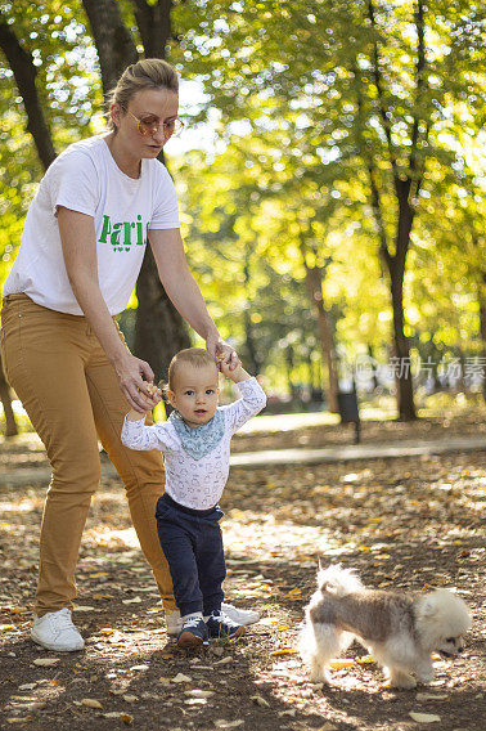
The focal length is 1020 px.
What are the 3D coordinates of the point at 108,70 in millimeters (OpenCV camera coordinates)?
(-1433, -3147, 10883)

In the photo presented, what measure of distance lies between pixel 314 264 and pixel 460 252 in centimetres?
395

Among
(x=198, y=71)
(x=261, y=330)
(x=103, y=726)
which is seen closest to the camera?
(x=103, y=726)

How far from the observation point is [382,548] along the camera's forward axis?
22.4 ft

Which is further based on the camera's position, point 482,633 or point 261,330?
point 261,330

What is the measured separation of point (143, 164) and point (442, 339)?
1134 inches

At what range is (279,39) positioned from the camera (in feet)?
45.3

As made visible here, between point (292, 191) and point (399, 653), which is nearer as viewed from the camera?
point (399, 653)

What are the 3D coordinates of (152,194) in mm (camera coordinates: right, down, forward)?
(-404, -760, 4554)

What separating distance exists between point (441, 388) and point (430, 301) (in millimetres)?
19179

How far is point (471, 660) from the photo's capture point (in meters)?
4.09

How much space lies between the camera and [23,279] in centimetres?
435

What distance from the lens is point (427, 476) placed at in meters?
10.6

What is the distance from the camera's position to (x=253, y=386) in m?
4.42

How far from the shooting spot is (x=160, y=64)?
4.17 meters

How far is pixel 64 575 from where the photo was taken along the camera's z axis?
4.47 m

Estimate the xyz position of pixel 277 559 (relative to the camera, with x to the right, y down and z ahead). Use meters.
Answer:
(0.23, 1.29, 6.80)

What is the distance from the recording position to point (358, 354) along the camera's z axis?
2347 inches

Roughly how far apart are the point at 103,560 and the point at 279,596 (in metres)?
1.99

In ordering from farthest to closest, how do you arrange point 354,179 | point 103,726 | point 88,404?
point 354,179 → point 88,404 → point 103,726

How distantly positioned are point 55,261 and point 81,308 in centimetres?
26

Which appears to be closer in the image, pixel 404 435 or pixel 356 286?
pixel 404 435

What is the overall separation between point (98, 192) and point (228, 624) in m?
1.98
